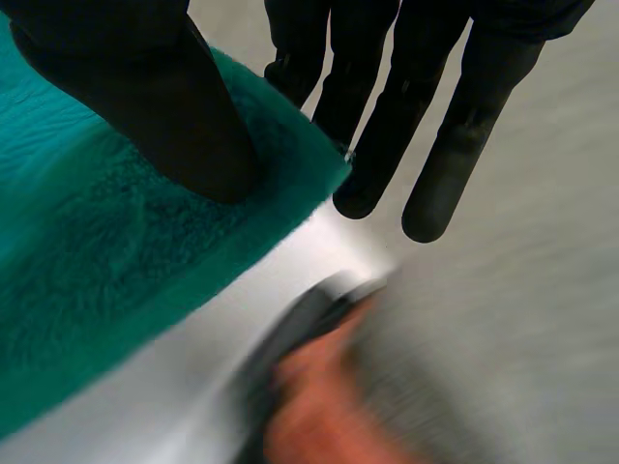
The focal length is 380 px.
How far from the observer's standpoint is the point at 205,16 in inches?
24.98

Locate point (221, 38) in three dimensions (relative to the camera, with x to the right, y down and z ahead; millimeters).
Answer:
(-141, -321, 637)

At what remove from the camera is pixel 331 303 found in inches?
15.36

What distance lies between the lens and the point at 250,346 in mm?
362

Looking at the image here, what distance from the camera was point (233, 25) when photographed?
62.3 cm

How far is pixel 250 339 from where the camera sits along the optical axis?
0.367m

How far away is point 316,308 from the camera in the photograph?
14.90 inches

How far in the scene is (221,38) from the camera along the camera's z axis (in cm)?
63.7

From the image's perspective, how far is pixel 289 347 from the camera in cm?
34.4
